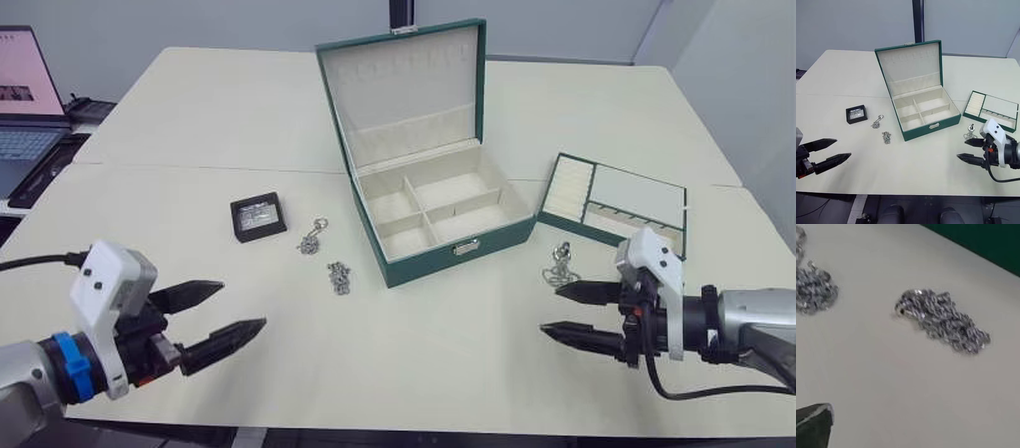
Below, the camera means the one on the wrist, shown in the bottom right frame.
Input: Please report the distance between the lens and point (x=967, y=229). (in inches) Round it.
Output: 11 in
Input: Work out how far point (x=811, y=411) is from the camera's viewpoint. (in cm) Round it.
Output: 9 cm
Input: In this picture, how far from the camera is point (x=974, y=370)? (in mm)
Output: 225 mm
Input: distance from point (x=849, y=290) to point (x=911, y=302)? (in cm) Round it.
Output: 4 cm
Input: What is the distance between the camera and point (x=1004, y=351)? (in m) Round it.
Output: 0.23 m
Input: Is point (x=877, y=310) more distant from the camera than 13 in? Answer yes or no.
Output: no
